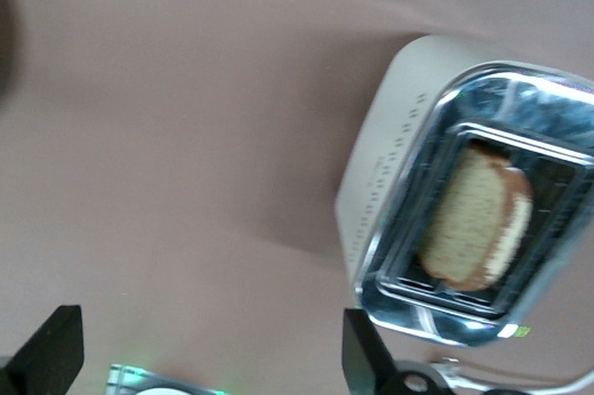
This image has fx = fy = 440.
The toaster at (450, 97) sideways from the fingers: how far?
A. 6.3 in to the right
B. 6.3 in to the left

A

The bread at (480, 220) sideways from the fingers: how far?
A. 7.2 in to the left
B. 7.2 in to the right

B

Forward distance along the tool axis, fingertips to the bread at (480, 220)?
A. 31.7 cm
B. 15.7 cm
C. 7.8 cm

B

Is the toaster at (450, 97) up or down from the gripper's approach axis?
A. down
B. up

B

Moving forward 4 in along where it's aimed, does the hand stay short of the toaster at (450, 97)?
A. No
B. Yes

B

